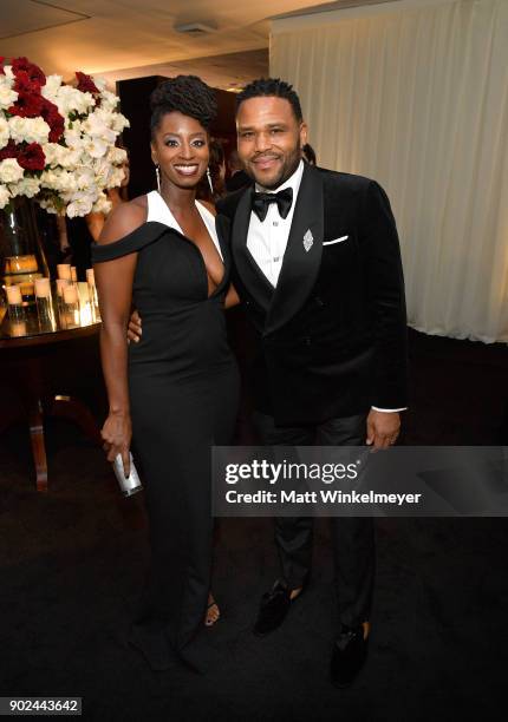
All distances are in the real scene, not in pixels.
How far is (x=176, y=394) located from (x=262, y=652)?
1.03m

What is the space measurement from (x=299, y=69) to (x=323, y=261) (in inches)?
247

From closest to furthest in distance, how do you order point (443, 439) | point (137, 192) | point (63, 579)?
1. point (63, 579)
2. point (443, 439)
3. point (137, 192)

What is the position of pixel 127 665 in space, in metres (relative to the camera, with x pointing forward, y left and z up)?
(1.98, 0.44, -1.06)

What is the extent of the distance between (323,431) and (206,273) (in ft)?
2.15

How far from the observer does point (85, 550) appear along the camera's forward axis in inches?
104

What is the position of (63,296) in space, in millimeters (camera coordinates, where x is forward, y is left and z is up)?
(2961, 996, 336)

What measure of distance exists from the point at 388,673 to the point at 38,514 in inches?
73.4

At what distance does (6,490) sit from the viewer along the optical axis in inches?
124

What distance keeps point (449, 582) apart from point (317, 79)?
6.29m

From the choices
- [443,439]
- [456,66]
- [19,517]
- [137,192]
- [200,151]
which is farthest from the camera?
[137,192]

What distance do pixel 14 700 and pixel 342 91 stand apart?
22.1 ft

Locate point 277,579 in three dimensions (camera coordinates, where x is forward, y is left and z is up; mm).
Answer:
(2305, -94, -891)

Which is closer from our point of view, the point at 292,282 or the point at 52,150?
the point at 292,282

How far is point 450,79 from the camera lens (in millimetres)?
5867

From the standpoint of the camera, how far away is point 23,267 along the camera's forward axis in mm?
2902

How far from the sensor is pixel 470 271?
6145 millimetres

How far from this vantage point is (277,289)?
1.73m

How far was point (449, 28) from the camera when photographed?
5.78m

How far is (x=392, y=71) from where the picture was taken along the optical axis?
20.5 feet

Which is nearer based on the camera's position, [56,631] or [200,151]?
[200,151]

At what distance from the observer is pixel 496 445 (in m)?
3.69

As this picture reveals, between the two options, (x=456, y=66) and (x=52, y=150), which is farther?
(x=456, y=66)
